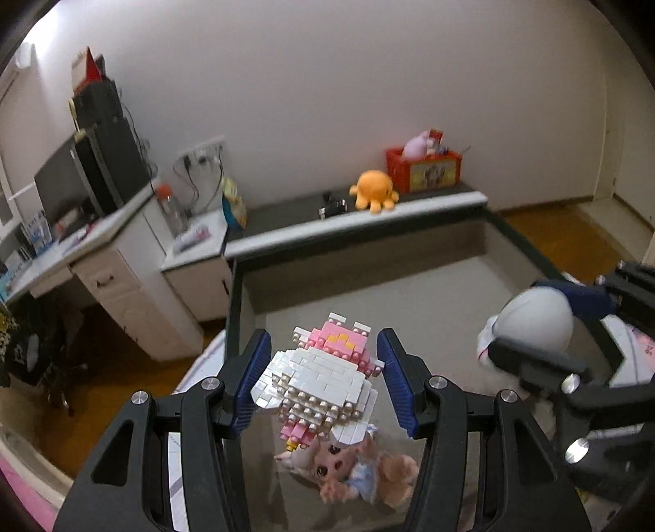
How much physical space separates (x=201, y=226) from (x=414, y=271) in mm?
1013

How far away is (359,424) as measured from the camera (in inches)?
2.67

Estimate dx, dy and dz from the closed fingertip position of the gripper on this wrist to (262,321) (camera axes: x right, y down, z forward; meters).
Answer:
(-0.057, 0.016, 0.107)

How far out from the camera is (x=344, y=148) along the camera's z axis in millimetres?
1087

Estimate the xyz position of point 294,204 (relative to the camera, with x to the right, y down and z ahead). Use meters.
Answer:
(-0.120, -0.298, 1.130)

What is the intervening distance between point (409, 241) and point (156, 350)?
1.22 metres

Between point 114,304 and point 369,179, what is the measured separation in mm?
1152

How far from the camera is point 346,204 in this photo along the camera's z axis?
1010mm

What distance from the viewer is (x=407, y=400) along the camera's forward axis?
0.229 feet

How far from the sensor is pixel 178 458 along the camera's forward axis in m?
0.14

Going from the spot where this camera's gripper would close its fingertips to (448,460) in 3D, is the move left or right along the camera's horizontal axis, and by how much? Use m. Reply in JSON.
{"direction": "right", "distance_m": 0.031}

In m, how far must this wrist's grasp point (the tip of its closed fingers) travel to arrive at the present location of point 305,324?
0.10

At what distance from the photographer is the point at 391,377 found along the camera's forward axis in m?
0.09

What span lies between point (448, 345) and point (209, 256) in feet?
2.91

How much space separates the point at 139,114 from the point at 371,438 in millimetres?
1362

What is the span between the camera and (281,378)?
76 mm

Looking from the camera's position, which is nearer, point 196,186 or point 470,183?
point 196,186

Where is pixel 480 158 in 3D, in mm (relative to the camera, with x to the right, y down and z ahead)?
(956, -662, 1188)

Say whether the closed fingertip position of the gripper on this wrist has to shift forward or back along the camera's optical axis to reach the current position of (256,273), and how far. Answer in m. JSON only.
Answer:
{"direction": "forward", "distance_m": 0.104}

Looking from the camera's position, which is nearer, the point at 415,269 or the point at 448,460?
the point at 448,460

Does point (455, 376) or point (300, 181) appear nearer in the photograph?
point (455, 376)

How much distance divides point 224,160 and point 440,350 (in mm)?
1153

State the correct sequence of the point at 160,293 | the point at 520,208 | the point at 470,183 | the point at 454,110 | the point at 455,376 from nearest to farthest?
the point at 455,376 < the point at 160,293 < the point at 454,110 < the point at 470,183 < the point at 520,208

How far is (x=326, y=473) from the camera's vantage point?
10.0 cm

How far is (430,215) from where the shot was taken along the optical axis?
239 millimetres

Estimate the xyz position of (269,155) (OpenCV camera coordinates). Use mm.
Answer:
(-237, -521, 1055)

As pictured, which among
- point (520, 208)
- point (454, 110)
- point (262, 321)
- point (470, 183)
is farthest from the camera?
point (520, 208)
